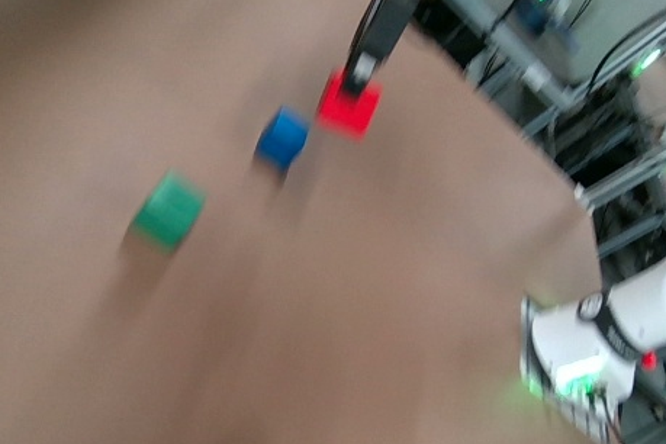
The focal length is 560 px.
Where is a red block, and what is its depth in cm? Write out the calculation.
Pixel: (340, 112)
Edges: (324, 94), (373, 113)
Apparent size = sqrt((373 - 324)**2 + (113 - 94)**2) = 53 px
Actual size ~ 5.5 cm
Distance from the camera = focal length * actual size / apparent size = 560 * 5.5 / 53 = 58.1 cm
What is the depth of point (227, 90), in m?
0.795
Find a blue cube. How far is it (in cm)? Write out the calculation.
Pixel: (282, 141)
Edges: (269, 161), (299, 116)
Apparent size = sqrt((299 - 269)**2 + (161 - 116)**2) = 54 px
Actual size ~ 7.2 cm
Distance from the camera = focal length * actual size / apparent size = 560 * 7.2 / 54 = 74.7 cm
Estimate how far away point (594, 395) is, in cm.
94.4
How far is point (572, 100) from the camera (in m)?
2.007
